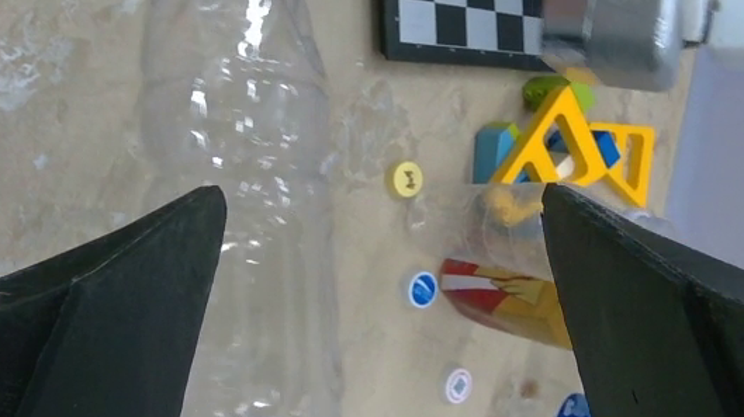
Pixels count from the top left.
Prompt: If you average the pixel positions of the yellow cap at (405, 176) and the bottle at (273, 365), is the result to the right or left of the yellow cap at (405, 176)?
Response: left

Prompt: Asked to hand over the right-hand one of the two as seen in the picture, which would you give, the bottle at (273, 365) or the yellow cap at (405, 176)?
Response: the yellow cap

